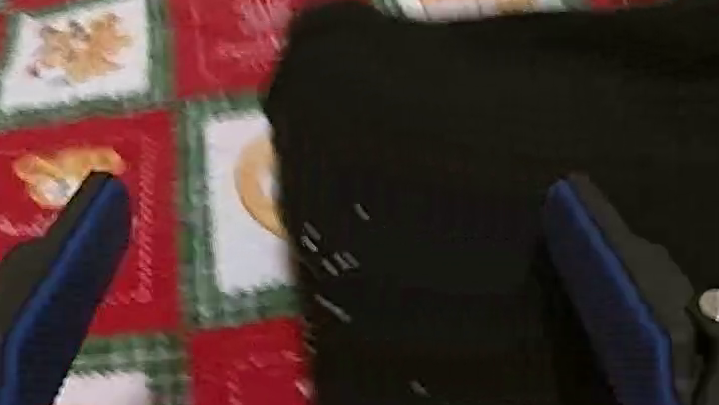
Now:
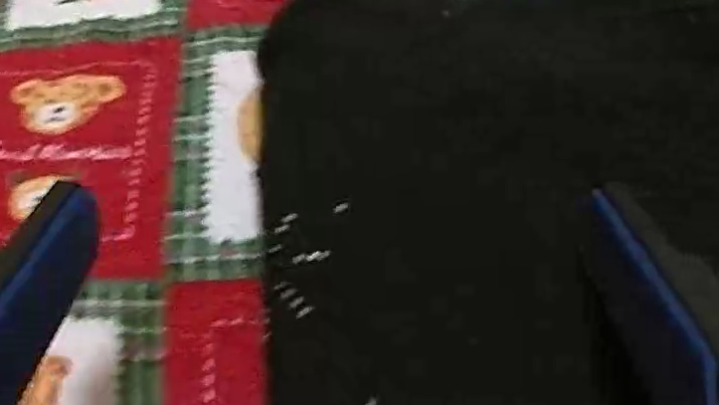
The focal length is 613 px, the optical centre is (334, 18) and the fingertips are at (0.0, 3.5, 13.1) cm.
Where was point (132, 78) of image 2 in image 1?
[131, 151]
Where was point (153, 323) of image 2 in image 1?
[179, 373]
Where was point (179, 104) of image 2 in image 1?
[179, 172]
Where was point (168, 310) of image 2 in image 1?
[192, 360]
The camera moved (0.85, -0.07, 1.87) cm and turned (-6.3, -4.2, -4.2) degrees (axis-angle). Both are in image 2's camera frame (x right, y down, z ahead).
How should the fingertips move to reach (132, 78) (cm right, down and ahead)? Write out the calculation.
Same point in image 1: (131, 151)
Lens distortion: too large to triangulate
Estimated depth ≈ 20.9 cm
Right of the camera ≈ -7.2 cm
Down from the camera ≈ 2.1 cm
Offset = (right, down, depth) - fingertips = (-7.2, 2.1, 20.9) - (0.0, 3.5, 13.1) = (-7.2, -1.4, 7.8) cm
Would closing now pinch that exact spot? no
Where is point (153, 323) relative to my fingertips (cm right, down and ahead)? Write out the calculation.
Same point in image 1: (179, 373)
Lens distortion: too large to triangulate
Estimated depth ≈ 14.1 cm
Right of the camera ≈ -4.7 cm
Down from the camera ≈ 8.0 cm
Offset = (right, down, depth) - fingertips = (-4.7, 8.0, 14.1) - (0.0, 3.5, 13.1) = (-4.7, 4.5, 1.0) cm
Would closing now pinch that exact spot? no
